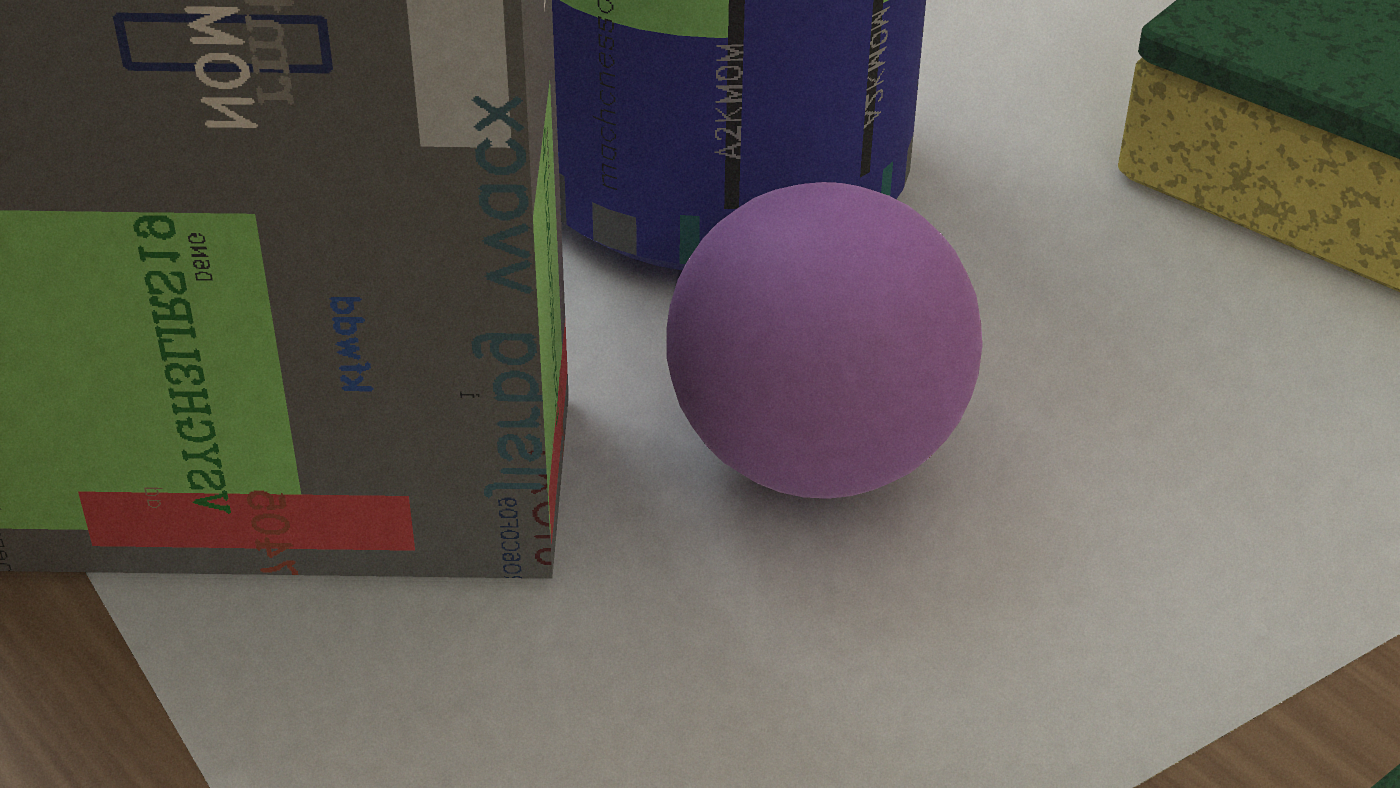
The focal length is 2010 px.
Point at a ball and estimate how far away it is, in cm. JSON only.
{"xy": [824, 340], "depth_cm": 26.7}
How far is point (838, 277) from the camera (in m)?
0.269
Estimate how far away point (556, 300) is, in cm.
28.4
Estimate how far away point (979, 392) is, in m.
0.317
